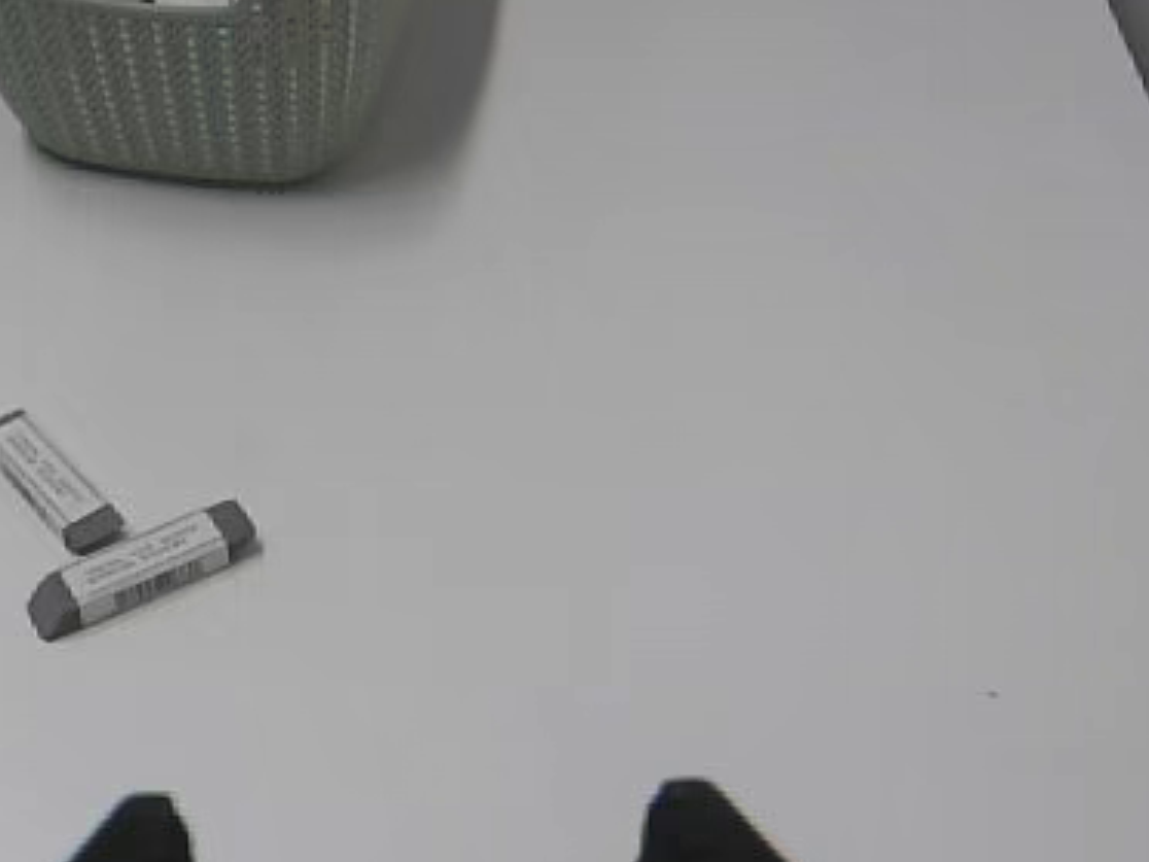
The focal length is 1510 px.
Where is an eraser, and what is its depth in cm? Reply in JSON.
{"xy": [174, 557], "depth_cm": 41.6}
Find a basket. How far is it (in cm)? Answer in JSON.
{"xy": [251, 88], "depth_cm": 48.7}
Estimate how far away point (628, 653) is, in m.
0.412
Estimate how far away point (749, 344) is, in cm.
48.9
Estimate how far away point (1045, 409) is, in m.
0.475
